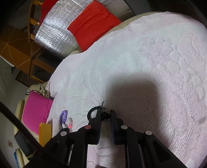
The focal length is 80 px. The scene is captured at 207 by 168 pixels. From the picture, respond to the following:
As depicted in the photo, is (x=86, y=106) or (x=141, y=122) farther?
(x=86, y=106)

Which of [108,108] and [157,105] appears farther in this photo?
[108,108]

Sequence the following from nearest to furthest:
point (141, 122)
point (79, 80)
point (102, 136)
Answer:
1. point (141, 122)
2. point (102, 136)
3. point (79, 80)

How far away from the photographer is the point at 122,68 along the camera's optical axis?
0.514 ft

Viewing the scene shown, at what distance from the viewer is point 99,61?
0.23m

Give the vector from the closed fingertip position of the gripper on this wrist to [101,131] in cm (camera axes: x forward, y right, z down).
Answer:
(-0.1, -0.8, 3.5)

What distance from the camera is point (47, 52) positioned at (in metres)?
0.75

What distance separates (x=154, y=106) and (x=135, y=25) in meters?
0.26

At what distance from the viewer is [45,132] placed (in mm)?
285

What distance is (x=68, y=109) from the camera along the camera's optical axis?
0.25 m

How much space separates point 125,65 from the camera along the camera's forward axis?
0.507ft

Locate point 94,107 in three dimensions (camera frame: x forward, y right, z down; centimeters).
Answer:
(16.2, -2.2, 3.4)

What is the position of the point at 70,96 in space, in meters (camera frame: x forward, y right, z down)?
(0.288, -0.133, 0.021)

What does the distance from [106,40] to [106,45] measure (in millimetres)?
48

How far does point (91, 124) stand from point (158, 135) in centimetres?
8.8

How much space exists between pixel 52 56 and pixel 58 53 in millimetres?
89

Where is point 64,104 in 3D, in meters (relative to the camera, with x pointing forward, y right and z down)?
(0.299, -0.166, 0.056)

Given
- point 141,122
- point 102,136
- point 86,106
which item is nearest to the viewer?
point 141,122

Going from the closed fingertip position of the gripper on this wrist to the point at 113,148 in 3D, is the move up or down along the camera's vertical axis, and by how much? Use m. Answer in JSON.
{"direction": "down", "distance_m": 0.054}

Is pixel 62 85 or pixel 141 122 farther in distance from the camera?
pixel 62 85

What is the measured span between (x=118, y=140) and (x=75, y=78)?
1.012ft

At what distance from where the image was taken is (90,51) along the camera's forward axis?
373mm

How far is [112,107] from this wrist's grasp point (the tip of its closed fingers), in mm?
17

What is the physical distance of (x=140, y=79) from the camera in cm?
12.1

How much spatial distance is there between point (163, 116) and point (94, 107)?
12.6 cm

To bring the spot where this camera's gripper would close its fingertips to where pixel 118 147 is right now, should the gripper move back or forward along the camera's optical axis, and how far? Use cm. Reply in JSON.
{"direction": "back", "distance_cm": 3.3}

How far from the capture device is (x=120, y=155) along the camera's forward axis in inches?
3.43
